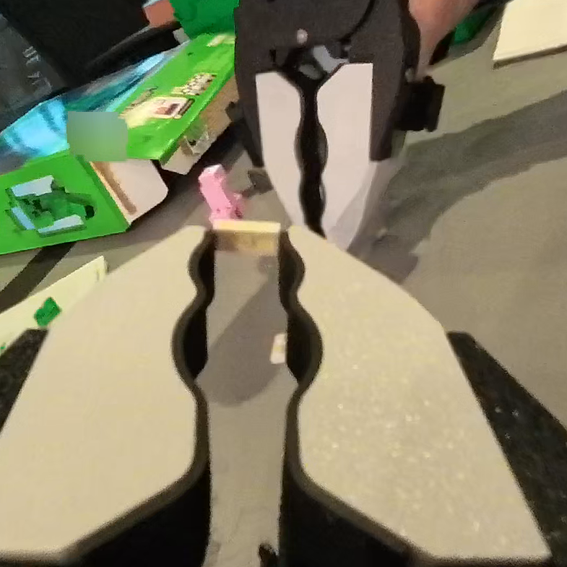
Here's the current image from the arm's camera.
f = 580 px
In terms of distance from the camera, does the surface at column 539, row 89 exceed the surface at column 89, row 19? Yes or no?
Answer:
No.
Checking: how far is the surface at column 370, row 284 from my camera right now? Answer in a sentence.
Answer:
It's about 10.9 centimeters away.
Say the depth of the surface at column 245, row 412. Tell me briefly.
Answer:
Roughly 25.2 centimeters.
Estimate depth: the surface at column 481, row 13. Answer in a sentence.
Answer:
That's 46.9 centimeters.
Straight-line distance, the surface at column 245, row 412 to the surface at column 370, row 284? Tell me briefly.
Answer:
approx 15.8 centimeters
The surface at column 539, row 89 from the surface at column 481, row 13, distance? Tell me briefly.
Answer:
Around 14.2 centimeters.
